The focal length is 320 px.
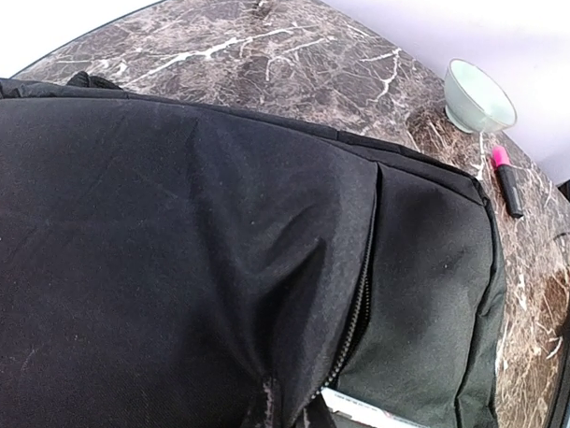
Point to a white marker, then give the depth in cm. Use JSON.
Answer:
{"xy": [377, 418], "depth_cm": 13.6}

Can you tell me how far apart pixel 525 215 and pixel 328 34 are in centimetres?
37.4

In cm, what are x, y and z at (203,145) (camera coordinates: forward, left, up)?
(16.3, 4.3, 3.6)

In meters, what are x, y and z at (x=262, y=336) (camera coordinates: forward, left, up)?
(0.121, 0.009, -0.049)

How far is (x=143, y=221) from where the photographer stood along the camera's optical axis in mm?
146

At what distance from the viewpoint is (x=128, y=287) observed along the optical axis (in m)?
0.129

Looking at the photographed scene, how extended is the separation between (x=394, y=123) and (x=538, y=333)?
0.979 feet

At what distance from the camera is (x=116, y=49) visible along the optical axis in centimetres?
30.2

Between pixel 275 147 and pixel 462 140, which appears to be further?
pixel 462 140

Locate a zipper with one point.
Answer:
(359,307)

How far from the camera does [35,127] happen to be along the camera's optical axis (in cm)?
15.0

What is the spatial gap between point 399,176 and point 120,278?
6.03 inches

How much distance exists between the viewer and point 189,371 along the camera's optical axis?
117 millimetres

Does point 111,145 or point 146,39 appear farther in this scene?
point 146,39

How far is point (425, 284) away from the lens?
14.8 cm

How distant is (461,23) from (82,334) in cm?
61.3

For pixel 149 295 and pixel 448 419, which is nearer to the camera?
pixel 149 295

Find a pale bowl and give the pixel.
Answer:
[477, 94]

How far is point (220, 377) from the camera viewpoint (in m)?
0.117

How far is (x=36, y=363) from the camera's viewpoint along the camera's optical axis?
4.03 inches
